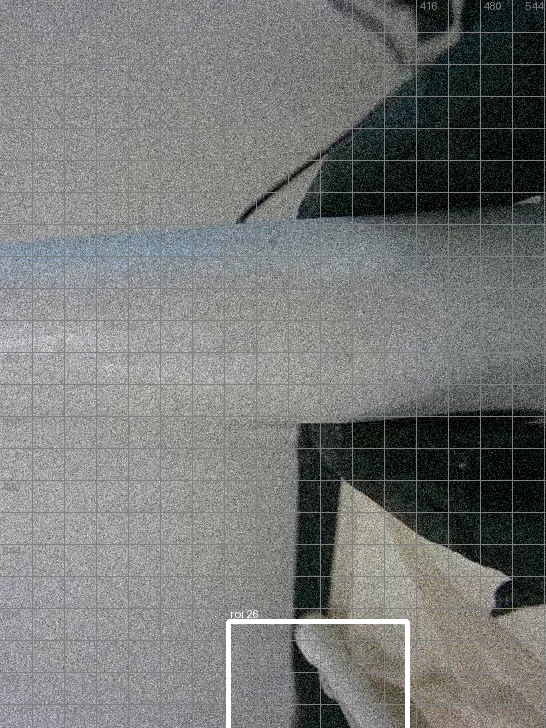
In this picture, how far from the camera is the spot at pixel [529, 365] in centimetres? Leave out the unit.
6.9

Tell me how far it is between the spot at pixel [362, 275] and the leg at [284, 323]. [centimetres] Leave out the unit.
1.3

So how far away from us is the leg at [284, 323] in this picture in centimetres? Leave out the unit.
7.0

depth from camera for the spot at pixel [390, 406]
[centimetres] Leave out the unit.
7.4

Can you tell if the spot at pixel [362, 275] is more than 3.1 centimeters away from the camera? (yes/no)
Yes

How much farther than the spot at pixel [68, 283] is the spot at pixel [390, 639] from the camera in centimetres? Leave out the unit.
37.6

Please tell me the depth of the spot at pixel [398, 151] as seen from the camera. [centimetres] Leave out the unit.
6.2

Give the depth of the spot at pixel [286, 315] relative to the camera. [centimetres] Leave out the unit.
7.0

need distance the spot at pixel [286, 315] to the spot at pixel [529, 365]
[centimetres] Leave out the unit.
3.7

